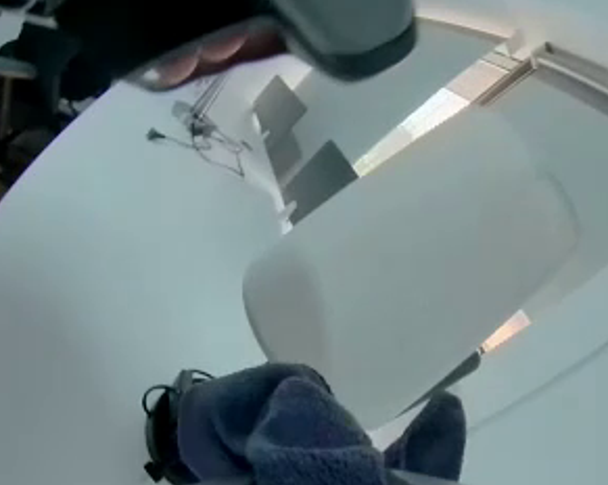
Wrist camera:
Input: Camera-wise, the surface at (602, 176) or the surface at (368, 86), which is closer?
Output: The surface at (602, 176)
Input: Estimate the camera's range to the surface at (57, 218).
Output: About 0.402 meters
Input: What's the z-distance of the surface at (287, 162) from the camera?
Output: About 1.477 meters
